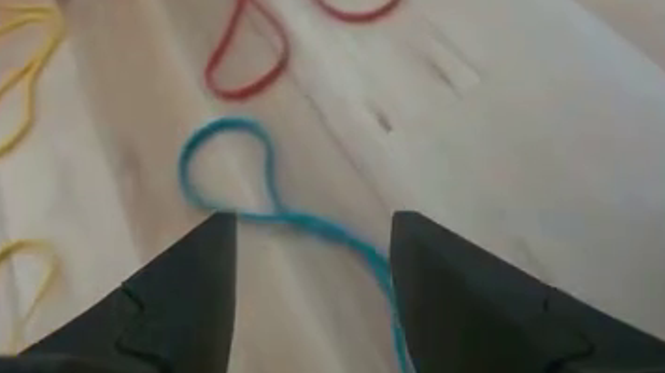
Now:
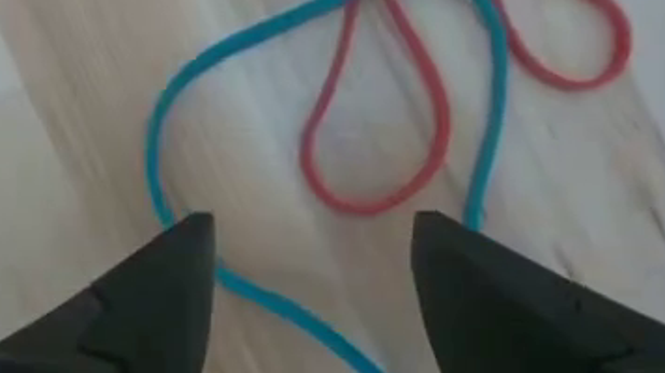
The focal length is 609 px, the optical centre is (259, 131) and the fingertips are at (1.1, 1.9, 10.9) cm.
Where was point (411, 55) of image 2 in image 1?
[271, 26]
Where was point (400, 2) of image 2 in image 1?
[264, 6]
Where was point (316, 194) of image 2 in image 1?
[212, 94]
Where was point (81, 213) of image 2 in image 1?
[91, 124]
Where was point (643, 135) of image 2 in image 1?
[423, 31]
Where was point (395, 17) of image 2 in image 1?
[261, 12]
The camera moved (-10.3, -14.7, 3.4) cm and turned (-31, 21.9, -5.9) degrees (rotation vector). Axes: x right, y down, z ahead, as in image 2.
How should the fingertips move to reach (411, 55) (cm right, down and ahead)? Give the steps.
Same point in image 1: (271, 26)
Lens distortion: small
With the camera's turn undone = (271, 26) rotated by (31, -21.9, 5.9) degrees = (24, -439)
Shift in y = -439 - 55 = -494 px
Pixels from centre = -439 - 131 = -570 px
Depth = (focal length * move down - pixels from centre * move ahead) / shift = (609 * (-14.7) - (-570) * 3.4) / (-494) = (-8952.3 - (-1938)) / (-494) = -7014.3 / (-494) = 14.2 cm
Right of the camera = (x - centre x) * depth / focal length = (411 - 259) * 14.2 / 609 = 3.5 cm
Down from the camera = (y - centre y) * depth / focal length = (55 - 131) * 14.2 / 609 = -1.8 cm
From the fingertips = (right, down, depth) - fingertips = (3.5, -1.8, 14.2) - (1.1, 1.9, 10.9) = (2.4, -3.7, 3.3) cm
Would the fingertips close on that exact spot? no
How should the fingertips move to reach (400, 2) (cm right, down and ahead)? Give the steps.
Same point in image 1: (264, 6)
Lens distortion: small
With the camera's turn undone = (264, 6) rotated by (31, -21.9, 5.9) degrees = (13, -481)
Shift in y = -481 - 2 = -483 px
Pixels from centre = -481 - 131 = -612 px
Depth = (focal length * move down - pixels from centre * move ahead) / shift = (609 * (-14.7) - (-612) * 3.4) / (-483) = (-8952.3 - (-2080.8)) / (-483) = -6871.5 / (-483) = 14.2 cm
Right of the camera = (x - centre x) * depth / focal length = (400 - 259) * 14.2 / 609 = 3.3 cm
Down from the camera = (y - centre y) * depth / focal length = (2 - 131) * 14.2 / 609 = -3.0 cm
From the fingertips = (right, down, depth) - fingertips = (3.3, -3.0, 14.2) - (1.1, 1.9, 10.9) = (2.2, -4.9, 3.3) cm
Would the fingertips close on that exact spot? no
